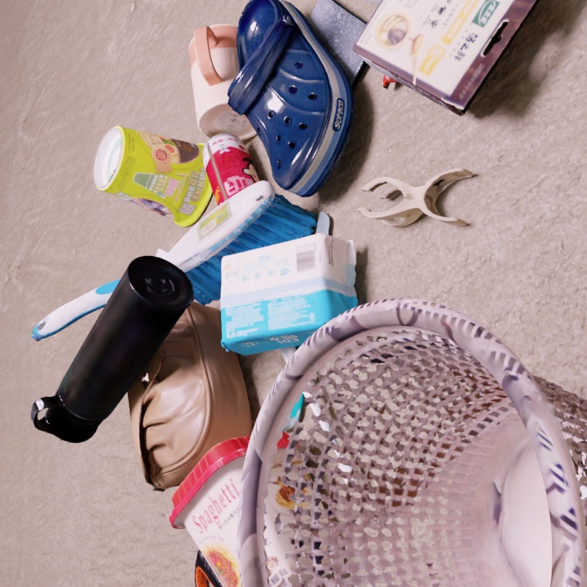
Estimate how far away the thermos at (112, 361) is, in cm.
75.8
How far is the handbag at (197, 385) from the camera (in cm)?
80.8
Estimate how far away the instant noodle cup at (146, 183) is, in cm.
93.1
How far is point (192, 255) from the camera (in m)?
0.745
